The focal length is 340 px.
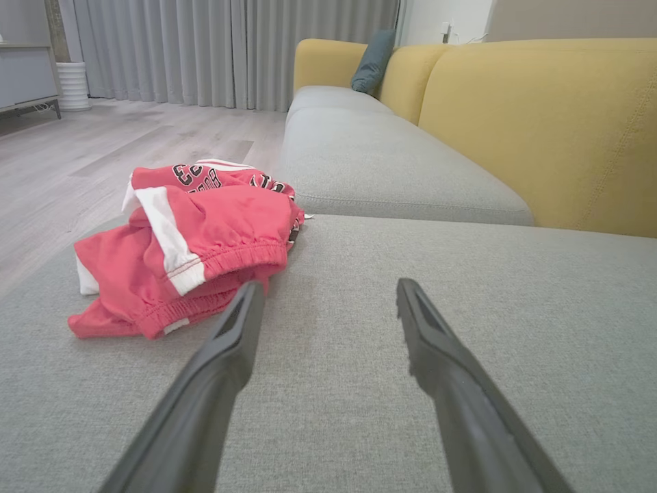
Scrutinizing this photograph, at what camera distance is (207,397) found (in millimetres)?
67

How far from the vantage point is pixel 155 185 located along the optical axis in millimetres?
380

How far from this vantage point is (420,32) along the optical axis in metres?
2.60

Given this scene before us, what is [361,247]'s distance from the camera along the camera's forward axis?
0.39 metres

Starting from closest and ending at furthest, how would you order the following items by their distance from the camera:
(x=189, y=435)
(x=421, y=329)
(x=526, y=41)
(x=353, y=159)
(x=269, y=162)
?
1. (x=189, y=435)
2. (x=421, y=329)
3. (x=353, y=159)
4. (x=526, y=41)
5. (x=269, y=162)

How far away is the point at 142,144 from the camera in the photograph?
2089mm

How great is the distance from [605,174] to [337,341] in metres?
0.67

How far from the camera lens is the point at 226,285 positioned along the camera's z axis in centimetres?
27.2

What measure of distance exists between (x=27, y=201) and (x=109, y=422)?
1.56 meters

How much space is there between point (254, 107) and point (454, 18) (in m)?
2.23

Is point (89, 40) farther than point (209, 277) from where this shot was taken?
Yes

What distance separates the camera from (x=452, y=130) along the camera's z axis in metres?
1.24

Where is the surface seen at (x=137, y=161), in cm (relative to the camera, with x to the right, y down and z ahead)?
(-101.8, -45.0, 178.1)

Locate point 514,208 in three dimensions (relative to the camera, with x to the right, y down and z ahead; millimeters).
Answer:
(400, -81, 715)

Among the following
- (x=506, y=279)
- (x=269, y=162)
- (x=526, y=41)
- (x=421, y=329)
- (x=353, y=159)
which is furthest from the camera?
(x=269, y=162)

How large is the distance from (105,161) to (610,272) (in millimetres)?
2097

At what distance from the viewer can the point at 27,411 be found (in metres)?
0.20

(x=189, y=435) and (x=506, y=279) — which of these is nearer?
(x=189, y=435)

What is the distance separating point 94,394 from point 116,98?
164.55 inches

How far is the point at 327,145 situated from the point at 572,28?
974mm

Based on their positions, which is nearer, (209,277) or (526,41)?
(209,277)

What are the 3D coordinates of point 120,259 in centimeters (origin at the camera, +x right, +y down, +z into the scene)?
(-16.6, 1.1, 26.4)

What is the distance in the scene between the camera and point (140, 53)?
329.6 cm
